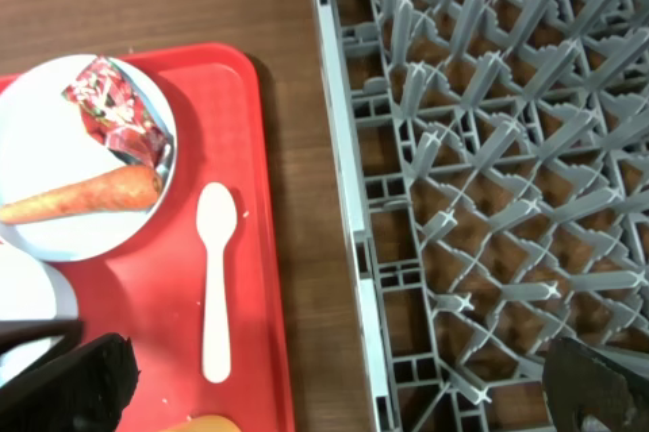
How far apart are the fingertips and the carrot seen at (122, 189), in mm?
around 306 millimetres
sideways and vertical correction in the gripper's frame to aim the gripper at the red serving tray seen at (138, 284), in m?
0.168 metres to the left and 0.149 metres down
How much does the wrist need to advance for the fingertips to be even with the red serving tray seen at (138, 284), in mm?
around 230 millimetres
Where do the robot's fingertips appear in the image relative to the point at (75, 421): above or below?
above
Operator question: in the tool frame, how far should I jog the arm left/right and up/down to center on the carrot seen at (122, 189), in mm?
171 millimetres to the left and 68 millimetres down
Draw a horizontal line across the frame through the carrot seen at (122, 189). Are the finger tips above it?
no
